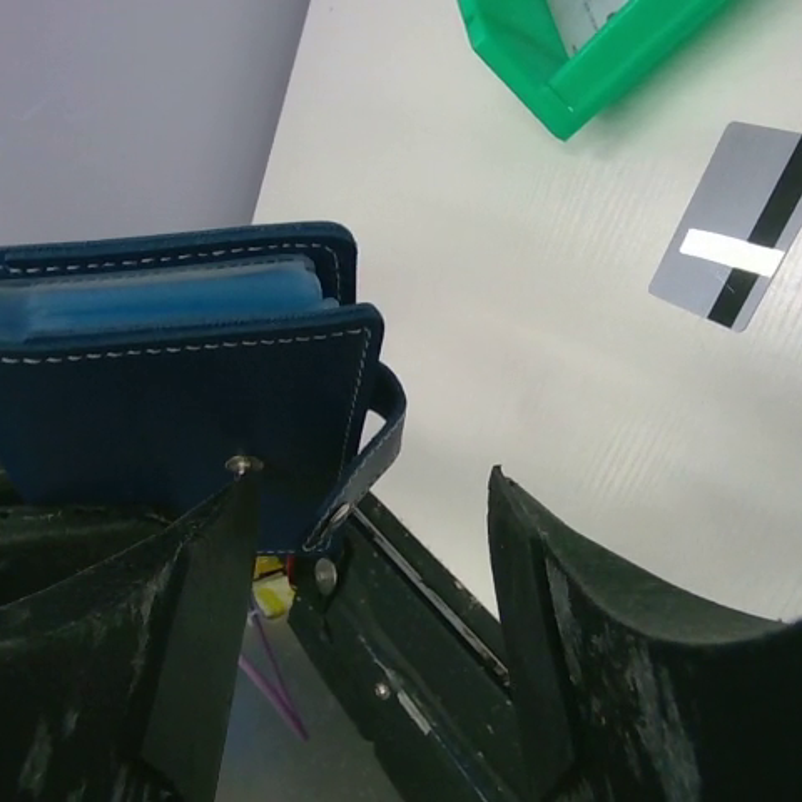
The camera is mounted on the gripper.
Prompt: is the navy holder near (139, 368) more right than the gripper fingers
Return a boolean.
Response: false

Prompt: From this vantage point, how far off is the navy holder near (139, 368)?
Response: 108 mm

